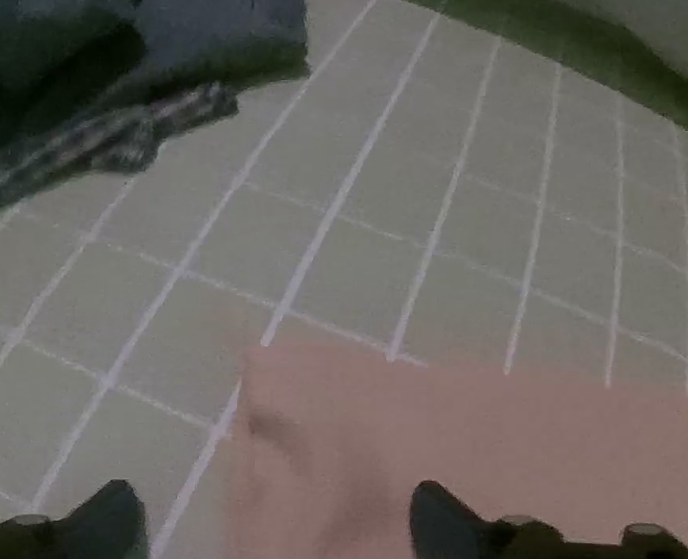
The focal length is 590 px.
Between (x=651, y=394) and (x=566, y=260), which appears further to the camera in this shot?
(x=566, y=260)

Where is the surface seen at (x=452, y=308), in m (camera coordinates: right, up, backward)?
(0.036, -0.009, -0.196)

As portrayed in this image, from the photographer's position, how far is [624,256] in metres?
0.23

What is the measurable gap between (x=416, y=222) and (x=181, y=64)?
0.12 metres

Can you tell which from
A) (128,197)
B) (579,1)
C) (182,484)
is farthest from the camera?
(579,1)

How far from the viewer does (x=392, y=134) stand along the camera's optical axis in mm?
245

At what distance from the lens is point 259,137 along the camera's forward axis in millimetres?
233

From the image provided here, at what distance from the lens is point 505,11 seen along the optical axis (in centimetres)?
33.1

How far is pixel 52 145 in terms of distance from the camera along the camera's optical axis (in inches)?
7.96

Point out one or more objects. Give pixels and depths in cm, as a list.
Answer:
- pink garment (553,474): 16.6 cm
- green checked sheet (355,220): 21.3 cm

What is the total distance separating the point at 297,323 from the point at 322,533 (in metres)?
0.07

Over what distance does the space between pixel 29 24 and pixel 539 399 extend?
0.22 metres

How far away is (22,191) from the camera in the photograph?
20.1cm

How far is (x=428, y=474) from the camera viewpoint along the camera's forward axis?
6.34 inches

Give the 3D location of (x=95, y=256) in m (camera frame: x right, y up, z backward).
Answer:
(-0.084, 0.009, -0.190)

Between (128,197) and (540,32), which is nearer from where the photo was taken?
(128,197)

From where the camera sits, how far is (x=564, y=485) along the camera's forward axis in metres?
0.16

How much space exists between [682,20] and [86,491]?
0.34 m
